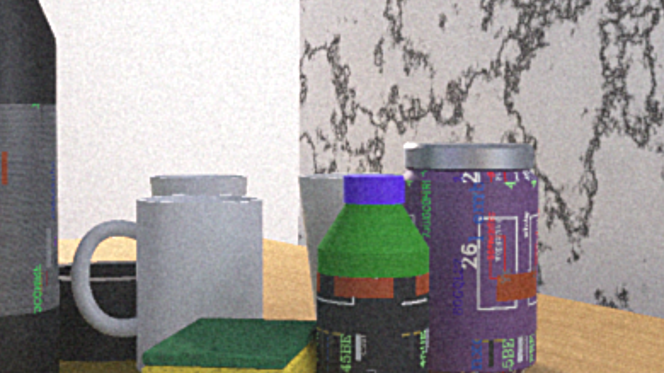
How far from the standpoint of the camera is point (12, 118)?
0.636 metres

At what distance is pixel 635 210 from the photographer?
1050 mm

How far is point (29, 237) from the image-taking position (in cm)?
64.5

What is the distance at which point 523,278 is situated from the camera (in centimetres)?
66.8

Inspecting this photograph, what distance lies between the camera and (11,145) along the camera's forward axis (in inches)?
25.03

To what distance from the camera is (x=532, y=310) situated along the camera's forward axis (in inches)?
26.64

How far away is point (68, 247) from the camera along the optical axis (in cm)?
137.0

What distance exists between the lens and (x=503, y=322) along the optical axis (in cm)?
66.1

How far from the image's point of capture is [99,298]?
28.25 inches
